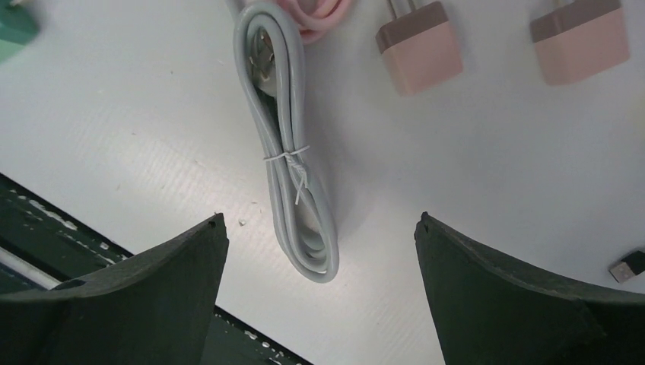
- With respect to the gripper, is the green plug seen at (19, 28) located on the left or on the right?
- Left
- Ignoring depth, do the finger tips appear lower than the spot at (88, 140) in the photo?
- Yes
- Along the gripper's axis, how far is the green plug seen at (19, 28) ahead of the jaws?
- 0.132 m
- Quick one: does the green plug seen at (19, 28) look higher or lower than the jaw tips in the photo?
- Higher
